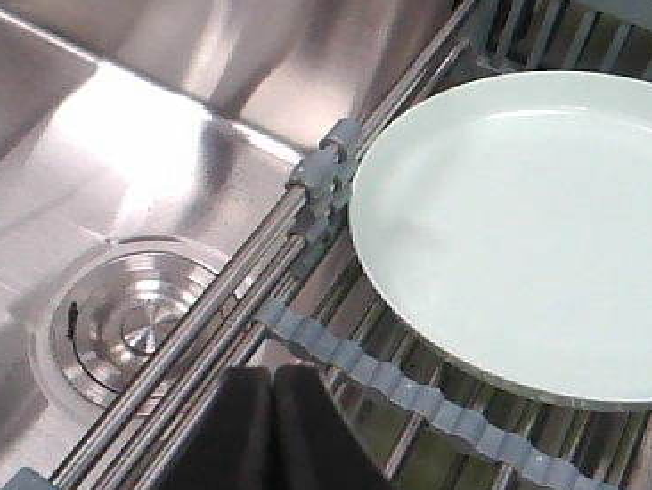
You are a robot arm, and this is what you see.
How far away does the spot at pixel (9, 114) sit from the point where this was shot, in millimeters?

approximately 587 mm

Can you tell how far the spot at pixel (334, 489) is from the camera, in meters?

approximately 0.086 m

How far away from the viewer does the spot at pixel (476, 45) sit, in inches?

approximately 17.0 in

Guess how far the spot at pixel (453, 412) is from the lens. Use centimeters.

approximately 30.0 cm

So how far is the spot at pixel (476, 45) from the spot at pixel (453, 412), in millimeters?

approximately 204 mm

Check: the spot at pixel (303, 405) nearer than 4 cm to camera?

no

